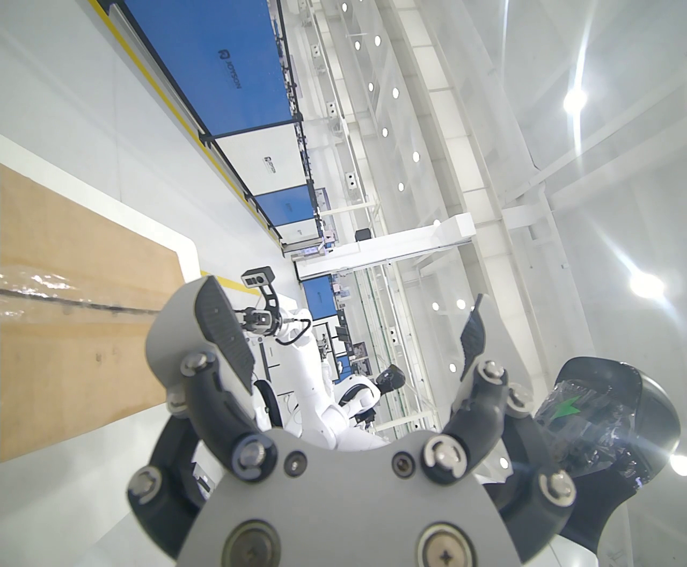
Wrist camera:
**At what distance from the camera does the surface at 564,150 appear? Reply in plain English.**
That's 4.19 meters.

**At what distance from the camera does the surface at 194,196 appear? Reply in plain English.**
That's 2.35 meters.

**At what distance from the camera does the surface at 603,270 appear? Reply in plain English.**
That's 4.02 meters.

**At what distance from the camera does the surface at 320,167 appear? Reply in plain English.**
That's 6.78 meters.

